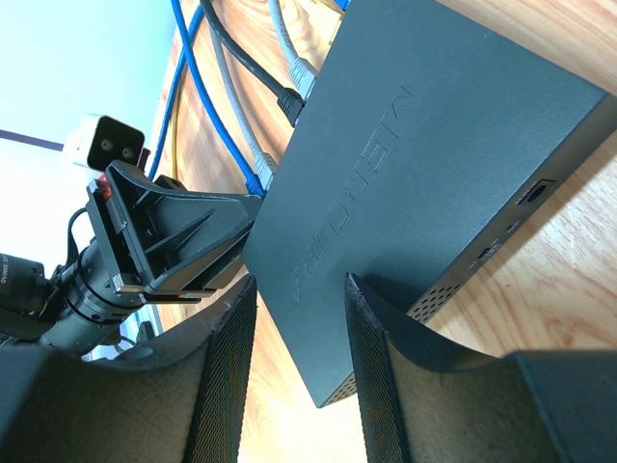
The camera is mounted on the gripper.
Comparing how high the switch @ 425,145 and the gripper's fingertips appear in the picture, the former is higher.
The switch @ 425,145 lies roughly 2.7 inches from the fingertips.
